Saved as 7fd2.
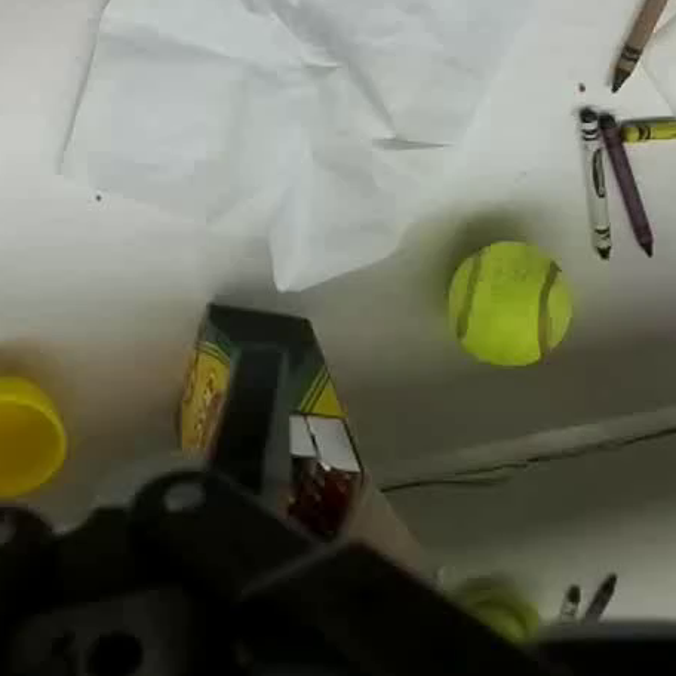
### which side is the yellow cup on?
Left

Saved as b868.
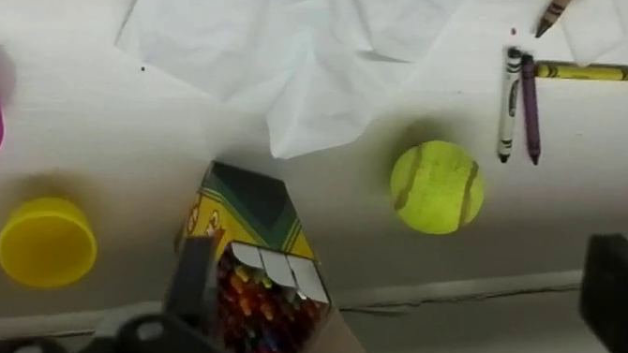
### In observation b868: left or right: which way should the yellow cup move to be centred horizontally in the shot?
Right

